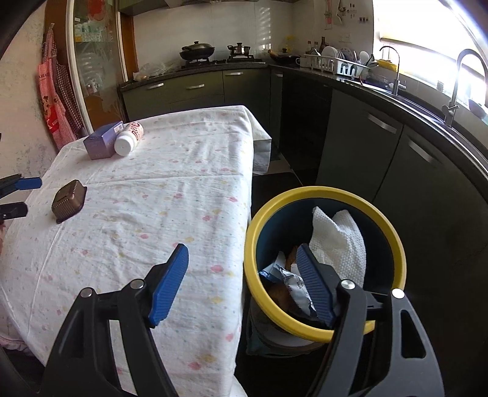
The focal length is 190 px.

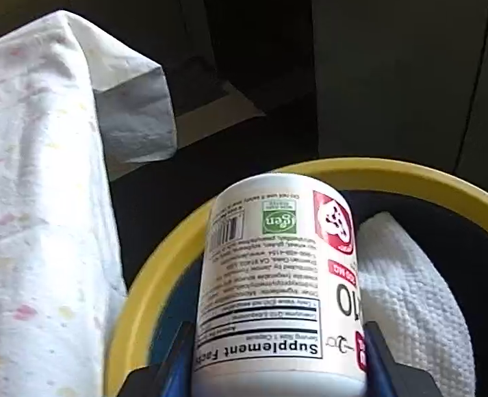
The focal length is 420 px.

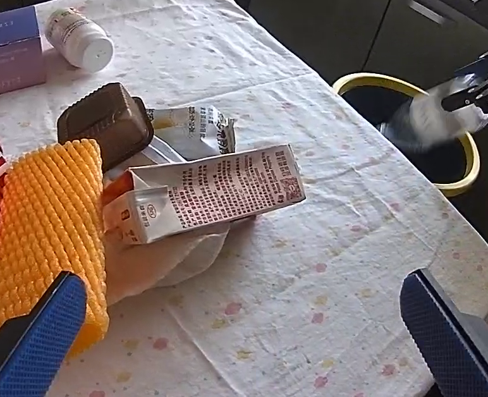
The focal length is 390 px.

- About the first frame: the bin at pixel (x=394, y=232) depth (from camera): 21.0 cm
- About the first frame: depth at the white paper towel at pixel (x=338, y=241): 23.5 cm
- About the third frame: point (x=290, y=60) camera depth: 43.9 cm
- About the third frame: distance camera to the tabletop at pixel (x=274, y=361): 21.7 cm
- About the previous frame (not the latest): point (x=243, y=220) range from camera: 11.2 cm
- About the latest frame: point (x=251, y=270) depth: 25.5 cm
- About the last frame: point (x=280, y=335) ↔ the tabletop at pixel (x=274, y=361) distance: 1.8 cm
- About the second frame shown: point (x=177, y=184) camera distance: 118.8 cm
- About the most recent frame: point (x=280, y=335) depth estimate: 22.9 cm
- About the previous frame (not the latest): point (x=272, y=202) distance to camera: 11.1 cm
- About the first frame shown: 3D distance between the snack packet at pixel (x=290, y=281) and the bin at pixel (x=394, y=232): 17.6 cm
